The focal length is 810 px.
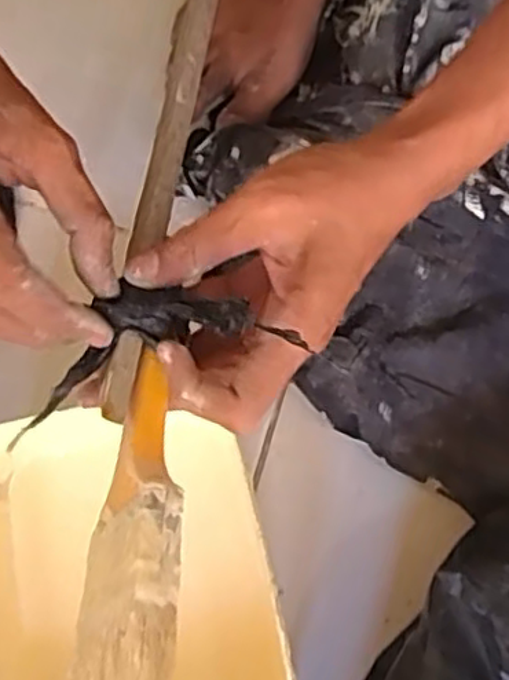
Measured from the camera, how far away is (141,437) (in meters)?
0.29

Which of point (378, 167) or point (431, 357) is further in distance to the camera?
point (431, 357)

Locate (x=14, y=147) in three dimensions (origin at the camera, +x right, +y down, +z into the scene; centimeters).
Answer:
(-8.4, -6.7, 29.2)

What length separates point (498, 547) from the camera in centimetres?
37.7

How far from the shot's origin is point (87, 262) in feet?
0.99

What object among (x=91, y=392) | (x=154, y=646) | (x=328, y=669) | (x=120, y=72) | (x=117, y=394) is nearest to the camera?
(x=154, y=646)

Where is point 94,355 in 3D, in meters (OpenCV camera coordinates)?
(-0.060, 0.006, 0.305)

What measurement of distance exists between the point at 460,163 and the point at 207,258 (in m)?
0.11

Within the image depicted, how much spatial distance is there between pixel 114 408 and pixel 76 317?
35 mm

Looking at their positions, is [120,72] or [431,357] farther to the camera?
[120,72]

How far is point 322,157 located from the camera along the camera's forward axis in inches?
12.18

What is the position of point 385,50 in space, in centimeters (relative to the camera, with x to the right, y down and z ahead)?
(7.9, -17.3, 49.0)

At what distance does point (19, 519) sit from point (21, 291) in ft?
0.67

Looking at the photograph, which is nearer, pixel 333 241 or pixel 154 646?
pixel 154 646

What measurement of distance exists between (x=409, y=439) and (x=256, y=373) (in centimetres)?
17.9

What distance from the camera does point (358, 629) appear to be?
439 mm

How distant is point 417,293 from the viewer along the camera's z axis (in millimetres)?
451

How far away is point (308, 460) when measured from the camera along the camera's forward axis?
45.1 cm

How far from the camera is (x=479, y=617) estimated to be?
363 mm

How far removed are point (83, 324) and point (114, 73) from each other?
277 millimetres

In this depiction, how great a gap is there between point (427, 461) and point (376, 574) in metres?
0.07

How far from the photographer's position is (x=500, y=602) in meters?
0.36

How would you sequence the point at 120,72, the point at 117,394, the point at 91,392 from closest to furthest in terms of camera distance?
the point at 117,394, the point at 91,392, the point at 120,72
